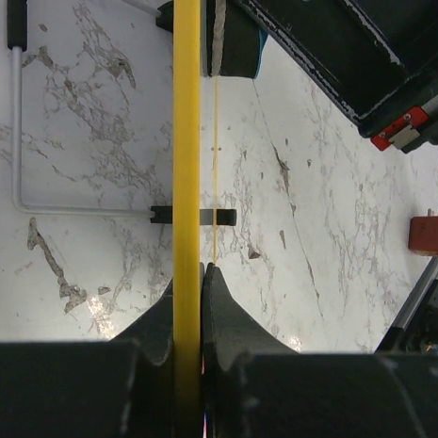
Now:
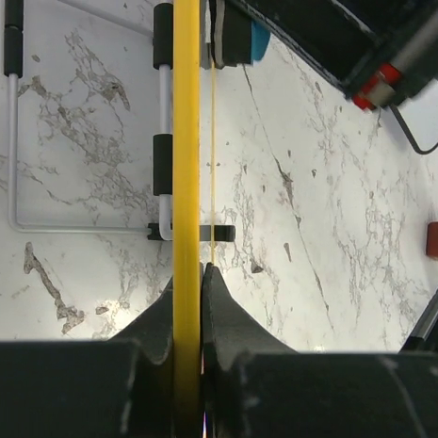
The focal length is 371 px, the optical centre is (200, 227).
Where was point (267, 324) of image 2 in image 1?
[262, 310]
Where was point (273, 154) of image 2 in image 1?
[272, 141]
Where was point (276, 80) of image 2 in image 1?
[276, 68]
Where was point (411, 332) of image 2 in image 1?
[392, 323]
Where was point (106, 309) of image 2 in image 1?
[109, 289]
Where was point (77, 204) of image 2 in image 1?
[82, 181]
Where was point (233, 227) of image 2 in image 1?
[234, 211]
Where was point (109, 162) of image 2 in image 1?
[114, 140]
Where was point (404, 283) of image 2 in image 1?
[388, 275]
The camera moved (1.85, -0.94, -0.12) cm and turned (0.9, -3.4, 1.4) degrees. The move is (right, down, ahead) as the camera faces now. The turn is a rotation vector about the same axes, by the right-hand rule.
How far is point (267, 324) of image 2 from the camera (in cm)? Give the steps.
Same point in image 1: (262, 310)
Lens distortion: small
With the camera's turn undone = (262, 310) rotated by (-0.9, 3.4, -1.4) degrees = (287, 315)
Parallax in x = 287 − 267 = 20 px
Pixels from centre = 287 − 200 = 87 px
Depth = (focal length × move right − pixels from centre × move ahead) / parallax = (371 × 1.85 − 87 × (-0.12)) / 20 = (686.35 − (-10.44)) / 20 = 696.79 / 20 = 34.8 cm
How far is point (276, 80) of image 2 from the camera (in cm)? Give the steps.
Same point in image 1: (276, 68)
Lens distortion: small
With the camera's turn undone = (276, 68) rotated by (-0.9, 3.4, -1.4) degrees = (295, 71)
Parallax in x = 295 − 276 = 19 px
Pixels from centre = 295 − 200 = 95 px
Depth = (focal length × move right − pixels from centre × move ahead) / parallax = (371 × 1.85 − 95 × (-0.12)) / 19 = (686.35 − (-11.4)) / 19 = 697.75 / 19 = 36.7 cm
